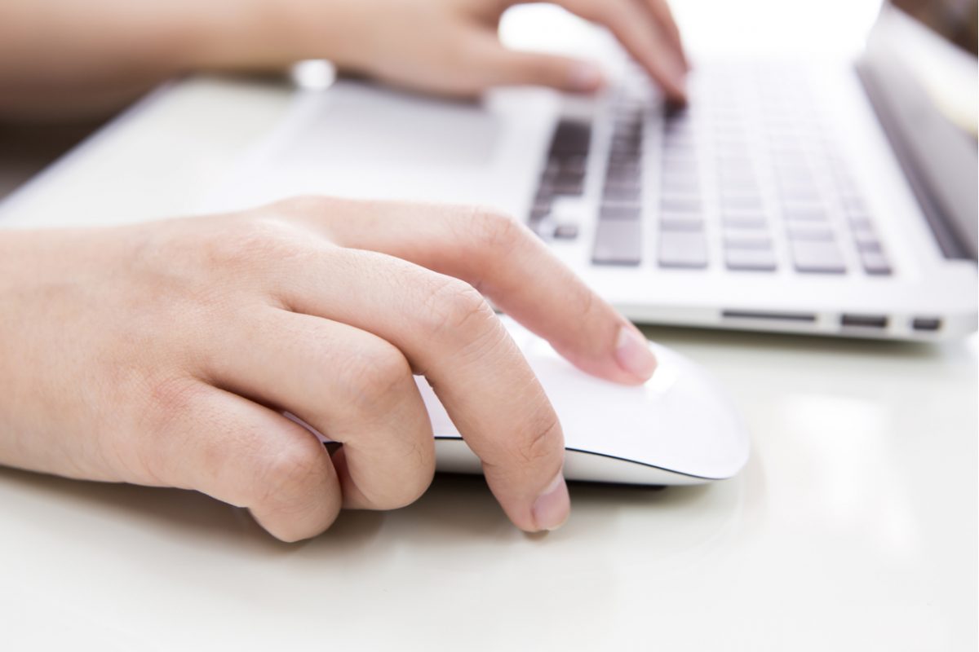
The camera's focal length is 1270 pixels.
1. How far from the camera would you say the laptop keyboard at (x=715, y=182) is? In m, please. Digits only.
0.414
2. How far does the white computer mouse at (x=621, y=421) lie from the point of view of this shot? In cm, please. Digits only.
30.9
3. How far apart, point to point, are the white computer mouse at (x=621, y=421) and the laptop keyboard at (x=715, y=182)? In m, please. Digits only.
0.133
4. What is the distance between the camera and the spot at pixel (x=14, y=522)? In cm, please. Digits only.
30.3
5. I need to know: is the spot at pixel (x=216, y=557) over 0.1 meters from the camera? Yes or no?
Yes.
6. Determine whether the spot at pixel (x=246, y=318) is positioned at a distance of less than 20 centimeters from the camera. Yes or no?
No.
